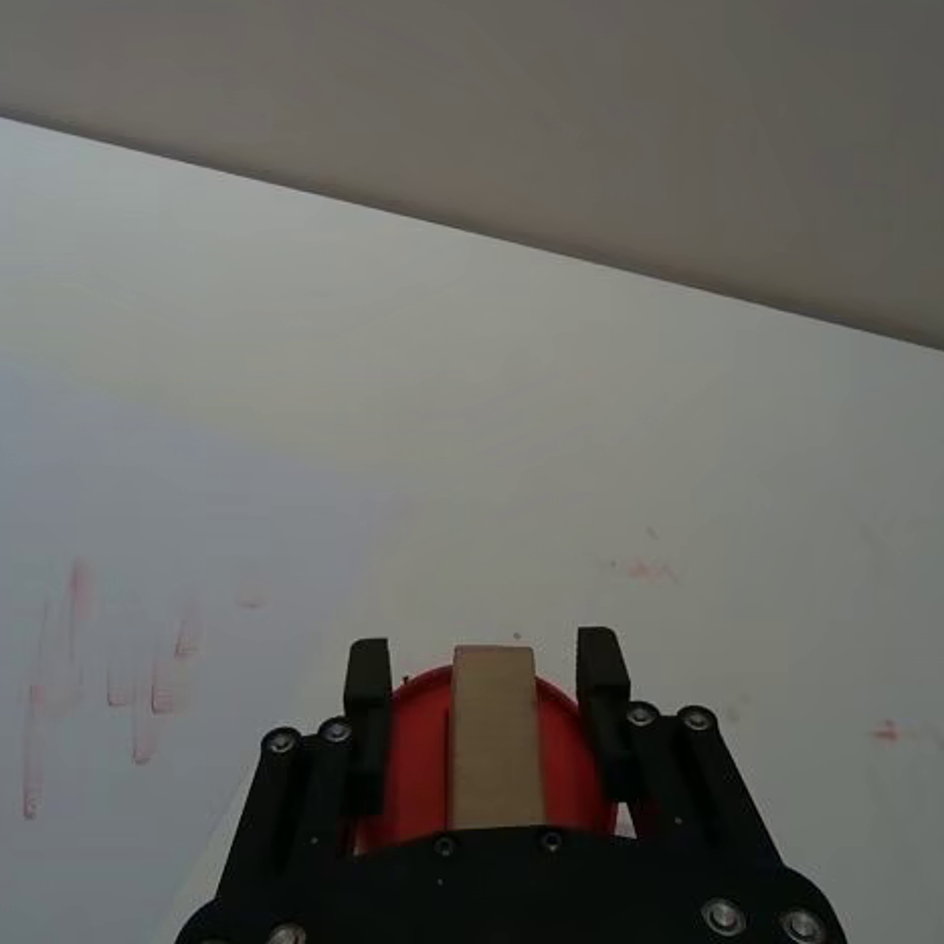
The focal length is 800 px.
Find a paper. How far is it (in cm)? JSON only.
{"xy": [124, 480], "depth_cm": 25.9}
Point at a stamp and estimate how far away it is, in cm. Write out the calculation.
Position in the image: (498, 726)
Edges: (451, 737), (538, 737)
Span in the image = 538 − 451 = 87 px
True span ≈ 1.6 cm
Depth = focal length × true span ÷ span in the image = 800 × 1.6 ÷ 87 = 14.7 cm
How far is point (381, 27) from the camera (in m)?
0.35
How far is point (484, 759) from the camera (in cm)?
14.0
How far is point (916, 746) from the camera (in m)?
0.22
